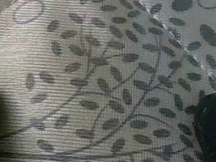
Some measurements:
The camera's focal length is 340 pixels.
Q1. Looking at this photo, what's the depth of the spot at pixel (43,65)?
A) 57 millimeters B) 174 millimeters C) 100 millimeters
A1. C

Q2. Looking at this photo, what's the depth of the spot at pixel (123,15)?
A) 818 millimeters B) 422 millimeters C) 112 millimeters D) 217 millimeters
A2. C

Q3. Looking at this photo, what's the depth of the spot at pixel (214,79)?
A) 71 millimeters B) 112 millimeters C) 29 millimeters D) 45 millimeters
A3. B

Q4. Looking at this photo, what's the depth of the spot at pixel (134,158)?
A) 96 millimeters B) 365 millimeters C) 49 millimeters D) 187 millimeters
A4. A

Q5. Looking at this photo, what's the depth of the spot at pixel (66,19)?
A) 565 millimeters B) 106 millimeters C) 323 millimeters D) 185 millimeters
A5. B

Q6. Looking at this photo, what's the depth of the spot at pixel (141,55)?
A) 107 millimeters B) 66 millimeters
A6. A

